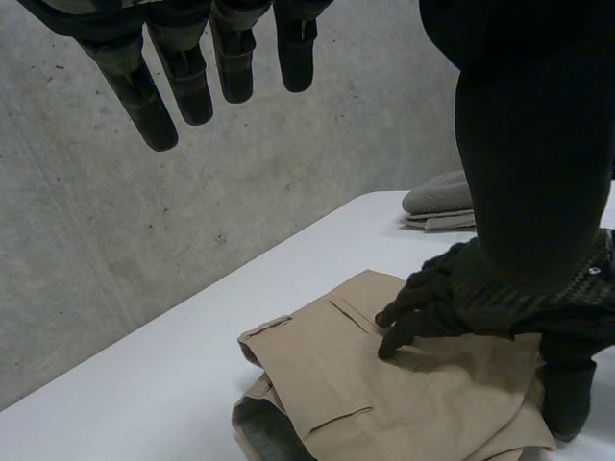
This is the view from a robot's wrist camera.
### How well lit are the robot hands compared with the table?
The hands look very dark and shadowed, while the table is bright.

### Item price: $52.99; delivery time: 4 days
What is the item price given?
The item price is $52.99.

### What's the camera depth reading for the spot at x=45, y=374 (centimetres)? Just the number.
57.0

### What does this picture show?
Dark robotic hands are working over a folded tan garment on a white table, with a concrete wall and a stack of grey fabric behind.

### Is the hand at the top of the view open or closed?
Open, with fingers extended.

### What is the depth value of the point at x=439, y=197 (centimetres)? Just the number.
63.2

